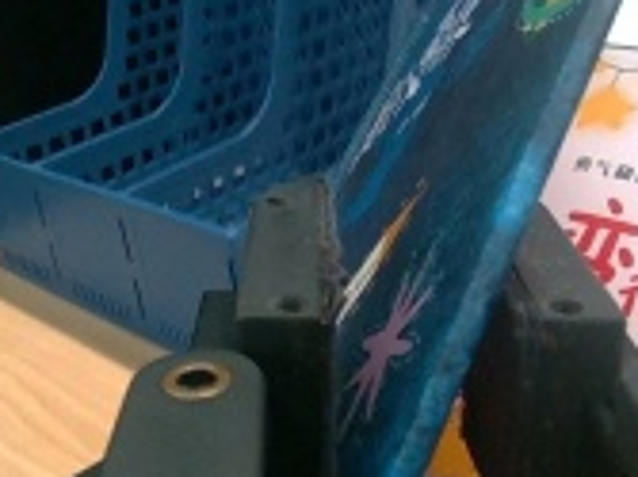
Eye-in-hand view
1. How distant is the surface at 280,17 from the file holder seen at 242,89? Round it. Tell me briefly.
~11 cm
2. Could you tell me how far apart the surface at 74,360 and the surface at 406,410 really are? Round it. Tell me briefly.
40 cm
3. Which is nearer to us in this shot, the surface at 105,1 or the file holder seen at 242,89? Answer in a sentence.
The nearer one is the file holder seen at 242,89.
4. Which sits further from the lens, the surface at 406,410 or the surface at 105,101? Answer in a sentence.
The surface at 105,101 is the more distant one.
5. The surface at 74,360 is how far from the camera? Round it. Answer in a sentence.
I'd estimate 45 cm.
